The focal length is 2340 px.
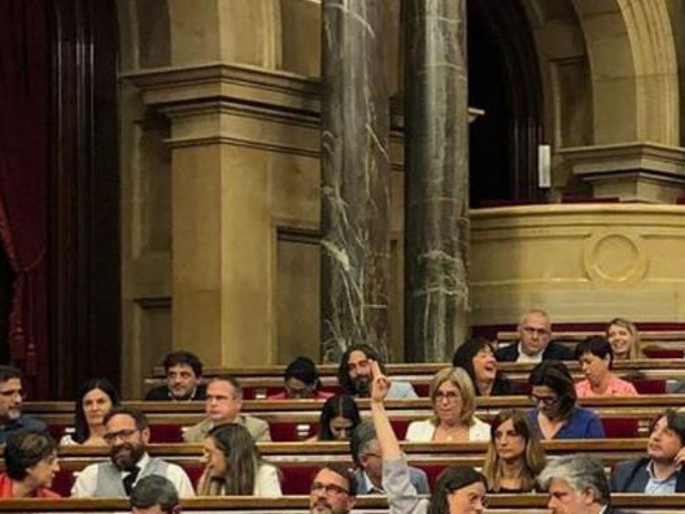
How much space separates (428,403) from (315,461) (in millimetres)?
1786

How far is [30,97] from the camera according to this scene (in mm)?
13041

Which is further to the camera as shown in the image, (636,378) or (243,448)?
(636,378)

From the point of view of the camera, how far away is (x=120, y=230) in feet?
43.5

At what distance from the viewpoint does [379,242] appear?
1227cm

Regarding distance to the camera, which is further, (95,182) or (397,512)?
(95,182)

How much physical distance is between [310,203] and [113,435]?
229 inches

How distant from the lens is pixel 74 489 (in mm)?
7539

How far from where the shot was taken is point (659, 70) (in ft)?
54.6

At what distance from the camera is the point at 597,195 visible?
1653 centimetres

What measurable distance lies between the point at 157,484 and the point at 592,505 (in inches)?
42.9

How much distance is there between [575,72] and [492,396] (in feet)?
26.1

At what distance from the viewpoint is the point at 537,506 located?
605 centimetres

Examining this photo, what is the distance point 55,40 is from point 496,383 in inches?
174

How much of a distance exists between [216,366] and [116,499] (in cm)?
594

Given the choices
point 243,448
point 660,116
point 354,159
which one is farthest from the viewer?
point 660,116

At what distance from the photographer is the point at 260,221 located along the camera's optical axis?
12905mm

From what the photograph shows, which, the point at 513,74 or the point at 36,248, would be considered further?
the point at 513,74

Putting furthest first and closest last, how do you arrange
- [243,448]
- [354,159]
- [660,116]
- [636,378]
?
1. [660,116]
2. [354,159]
3. [636,378]
4. [243,448]

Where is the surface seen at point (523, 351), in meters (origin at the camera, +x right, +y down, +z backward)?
(0.80, 0.41, -10.28)

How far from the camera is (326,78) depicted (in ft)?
40.7

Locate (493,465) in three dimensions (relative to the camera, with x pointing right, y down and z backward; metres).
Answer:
(0.42, 0.59, -6.55)

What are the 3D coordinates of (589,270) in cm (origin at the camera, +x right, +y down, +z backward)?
(145, 8, -1370)
